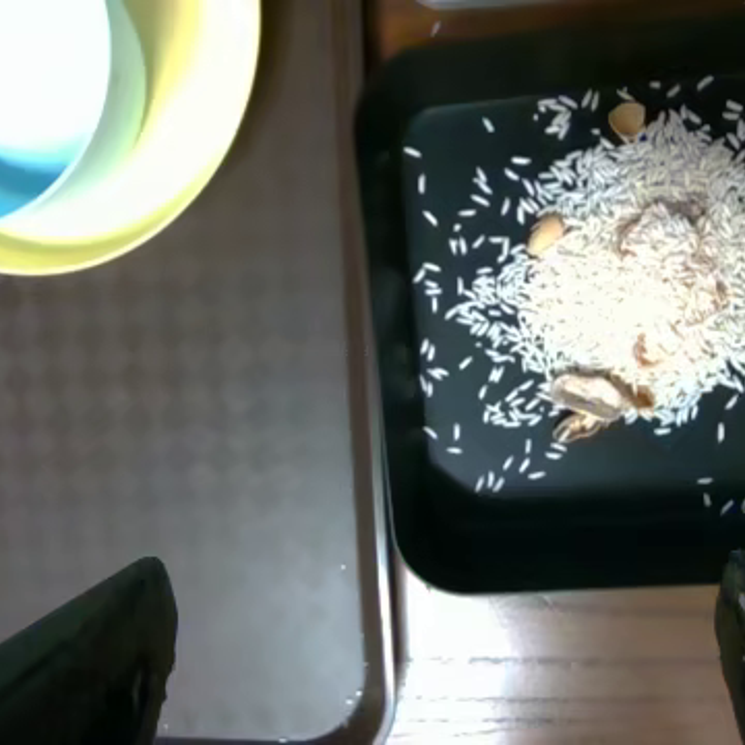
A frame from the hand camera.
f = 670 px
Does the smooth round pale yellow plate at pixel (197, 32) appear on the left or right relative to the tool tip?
left
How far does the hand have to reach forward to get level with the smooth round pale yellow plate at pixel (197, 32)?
0.210 m
